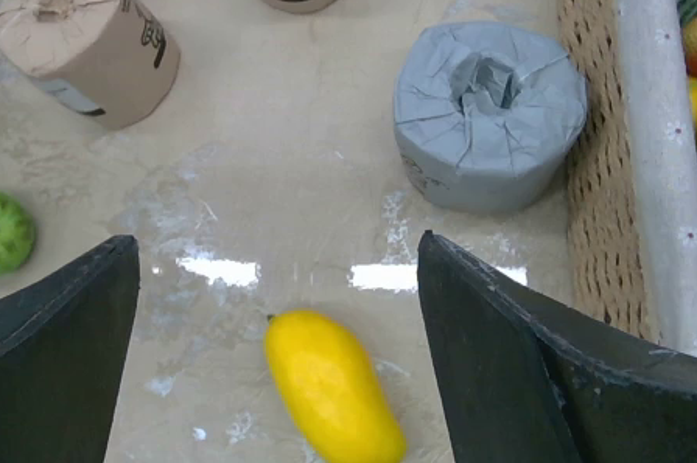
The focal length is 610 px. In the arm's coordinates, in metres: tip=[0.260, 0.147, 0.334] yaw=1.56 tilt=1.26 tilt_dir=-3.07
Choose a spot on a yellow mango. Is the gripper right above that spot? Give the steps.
Yellow mango: at (335, 390)
Going straight down, the gripper lands at: (388, 354)
Offset right in the image ≈ -0.031 m
Offset up in the image ≈ -0.025 m
Image right, in the arm's axes = (cos(yaw), sin(yaw)) = (cos(1.56), sin(1.56)) = (0.011, 1.000)
Image up, in the arm's axes = (-sin(yaw), cos(yaw)) = (-1.000, 0.011)
Move = offset right × image right + offset up × image up = -0.031 × (0.011, 1.000) + (-0.025) × (-1.000, 0.011) = (0.025, -0.031) m
New position = tip + move = (0.260, 0.147) + (0.025, -0.031) = (0.285, 0.116) m
Length of the move = √(0.025² + (-0.031)²) = 0.040 m
Lined up (within 0.02 m)? 0.040 ≥ 0.02, so no
